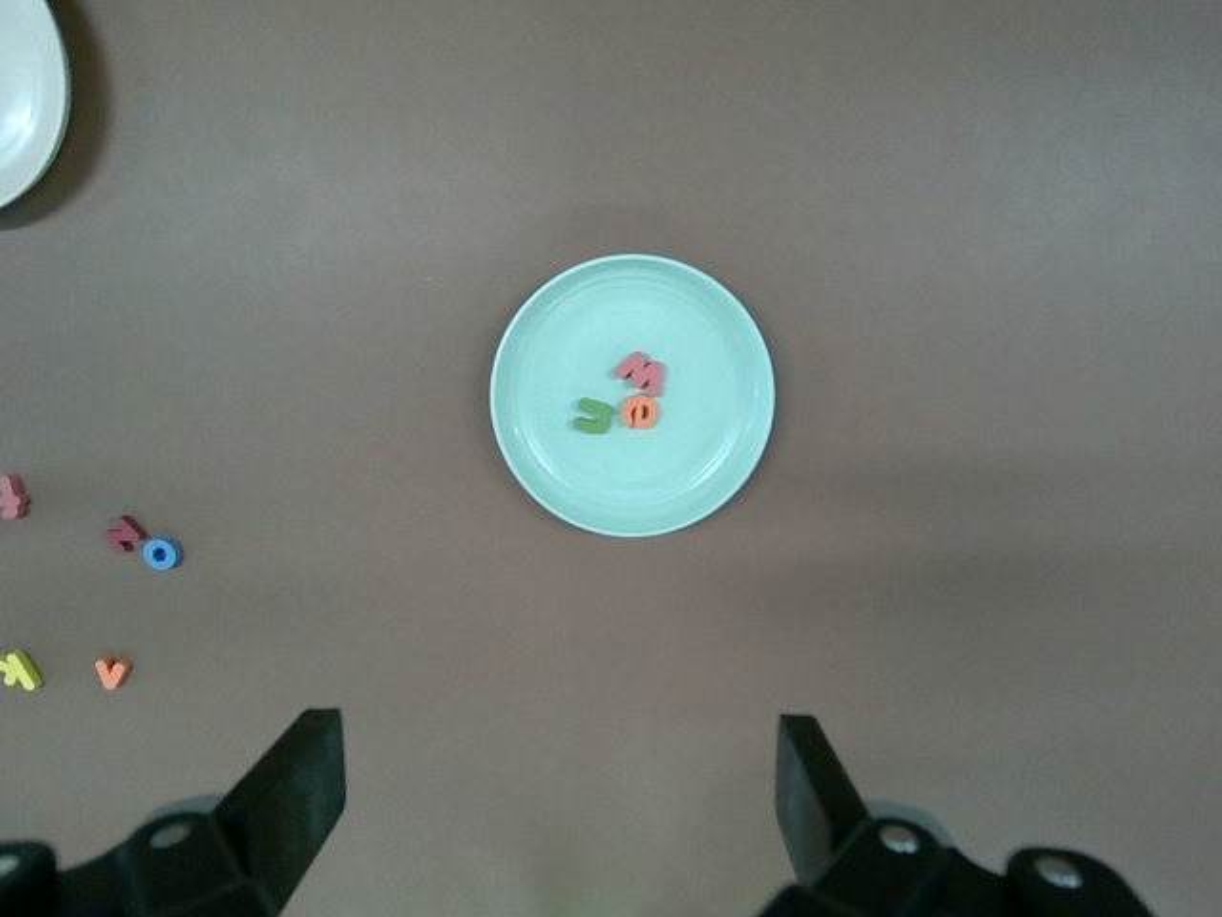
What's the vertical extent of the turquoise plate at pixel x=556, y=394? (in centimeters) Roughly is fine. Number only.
2
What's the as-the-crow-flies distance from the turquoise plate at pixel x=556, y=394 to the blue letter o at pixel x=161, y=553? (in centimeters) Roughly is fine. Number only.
33
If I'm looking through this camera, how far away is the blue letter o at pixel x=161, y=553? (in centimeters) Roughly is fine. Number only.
57
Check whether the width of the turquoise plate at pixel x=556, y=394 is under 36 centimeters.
yes
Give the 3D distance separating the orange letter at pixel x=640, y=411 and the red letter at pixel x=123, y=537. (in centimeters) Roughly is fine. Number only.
41
